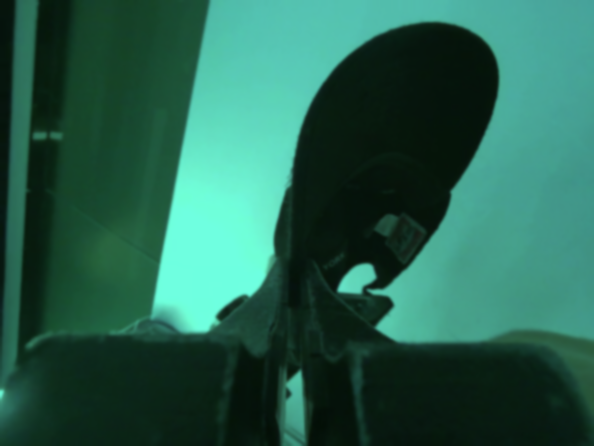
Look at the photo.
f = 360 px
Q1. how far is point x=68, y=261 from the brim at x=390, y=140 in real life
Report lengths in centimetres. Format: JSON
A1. {"estimate_cm": 174.0}

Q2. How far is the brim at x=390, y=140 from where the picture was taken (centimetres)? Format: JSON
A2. {"estimate_cm": 19.2}

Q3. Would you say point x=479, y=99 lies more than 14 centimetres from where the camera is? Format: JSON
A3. {"estimate": true}

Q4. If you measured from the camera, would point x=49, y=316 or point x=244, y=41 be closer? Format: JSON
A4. {"estimate": "point x=244, y=41"}

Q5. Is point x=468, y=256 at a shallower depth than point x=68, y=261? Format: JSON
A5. {"estimate": true}

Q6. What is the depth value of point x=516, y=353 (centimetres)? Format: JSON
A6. {"estimate_cm": 3.4}

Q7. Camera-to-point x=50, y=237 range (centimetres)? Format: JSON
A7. {"estimate_cm": 159.3}

